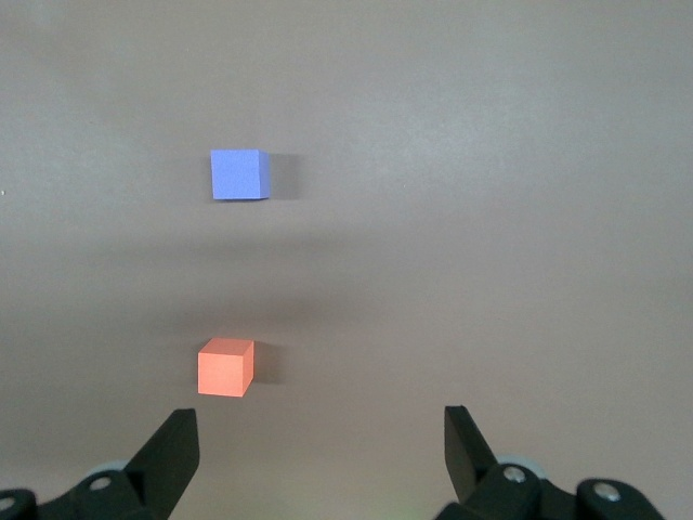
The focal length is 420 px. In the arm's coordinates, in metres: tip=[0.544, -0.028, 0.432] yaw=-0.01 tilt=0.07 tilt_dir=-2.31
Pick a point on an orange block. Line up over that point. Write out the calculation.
Orange block: pixel (224, 366)
Spot straight below the gripper: (353, 252)
Gap right in the picture ≈ -0.175 m
Gap up in the picture ≈ -0.146 m
Picture right, in the arm's axes = (cos(yaw), sin(yaw)) = (cos(-0.01), sin(-0.01)) = (1.000, -0.010)
Picture up, in the arm's axes = (-sin(yaw), cos(yaw)) = (0.010, 1.000)
Move = gap right × picture right + gap up × picture up = -0.175 × (1.000, -0.010) + (-0.146) × (0.010, 1.000) = (-0.176, -0.144) m
Goal = tip + move = (0.544, -0.028) + (-0.176, -0.144) = (0.368, -0.172) m
Length of the move = √((-0.176)² + (-0.144)²) = 0.227 m
Lined up before the move (within 0.02 m)? 0.227 ≥ 0.02, so no
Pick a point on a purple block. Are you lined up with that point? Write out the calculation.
Purple block: pixel (238, 176)
Spot straight below the gripper: (353, 252)
Gap right in the picture ≈ -0.138 m
Gap up in the picture ≈ 0.106 m
Picture right, in the arm's axes = (cos(yaw), sin(yaw)) = (cos(-0.01), sin(-0.01)) = (1.000, -0.010)
Picture up, in the arm's axes = (-sin(yaw), cos(yaw)) = (0.010, 1.000)
Move = gap right × picture right + gap up × picture up = -0.138 × (1.000, -0.010) + 0.106 × (0.010, 1.000) = (-0.137, 0.107) m
Goal = tip + move = (0.544, -0.028) + (-0.137, 0.107) = (0.407, 0.079) m
Length of the move = √((-0.137)² + 0.107²) = 0.174 m
Lined up (within 0.02 m)? 0.174 ≥ 0.02, so no
